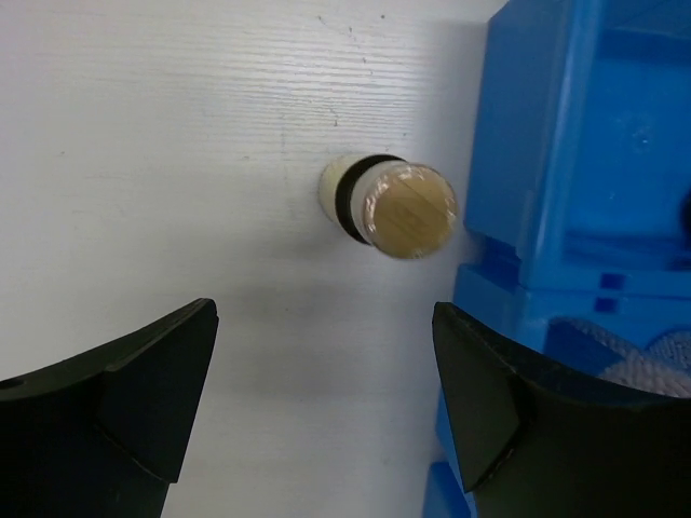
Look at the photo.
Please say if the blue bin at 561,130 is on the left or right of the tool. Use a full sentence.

In the photo, the blue bin at 561,130 is found to the right of the gripper.

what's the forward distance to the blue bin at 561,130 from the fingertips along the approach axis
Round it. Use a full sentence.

Only counting the approach direction, the blue bin at 561,130 is forward of the fingertip plane by 6 cm.

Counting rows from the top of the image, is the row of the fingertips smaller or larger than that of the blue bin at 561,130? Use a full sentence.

The row number is larger for the fingertips.

